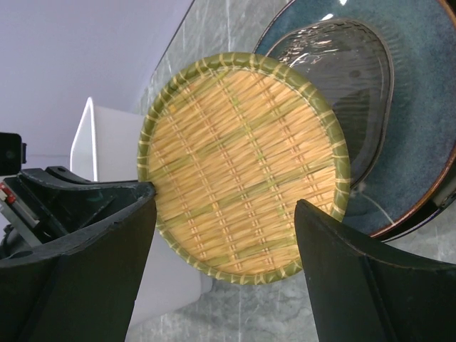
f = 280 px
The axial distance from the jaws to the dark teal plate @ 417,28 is 0.09 m.
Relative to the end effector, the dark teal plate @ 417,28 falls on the right.
